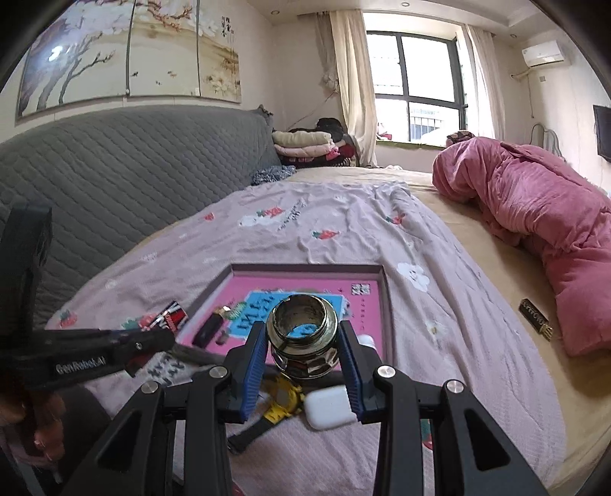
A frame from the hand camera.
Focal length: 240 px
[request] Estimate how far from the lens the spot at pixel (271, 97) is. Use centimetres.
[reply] 214.9 centimetres from the camera.
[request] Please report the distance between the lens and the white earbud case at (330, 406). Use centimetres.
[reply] Approximately 20.5 centimetres.
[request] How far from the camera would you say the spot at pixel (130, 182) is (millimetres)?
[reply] That's 655 millimetres.
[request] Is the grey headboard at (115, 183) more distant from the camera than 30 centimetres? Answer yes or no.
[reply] Yes.
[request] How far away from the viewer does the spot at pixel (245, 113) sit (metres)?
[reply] I'd say 1.492 metres.
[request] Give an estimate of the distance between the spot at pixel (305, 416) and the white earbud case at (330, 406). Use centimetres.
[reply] It's about 3.9 centimetres.
